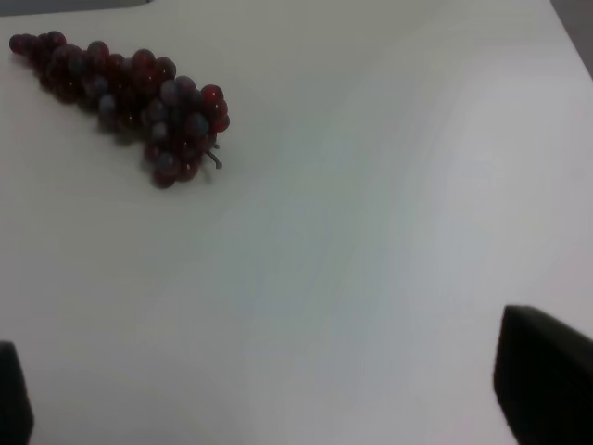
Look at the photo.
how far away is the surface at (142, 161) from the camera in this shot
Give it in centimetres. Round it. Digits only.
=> 49
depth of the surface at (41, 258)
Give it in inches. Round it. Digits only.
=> 17
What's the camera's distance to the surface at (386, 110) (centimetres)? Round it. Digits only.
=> 52
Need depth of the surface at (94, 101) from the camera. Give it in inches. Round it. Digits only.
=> 19
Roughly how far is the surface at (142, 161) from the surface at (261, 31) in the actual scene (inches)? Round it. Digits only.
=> 8
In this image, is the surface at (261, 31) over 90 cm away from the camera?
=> no
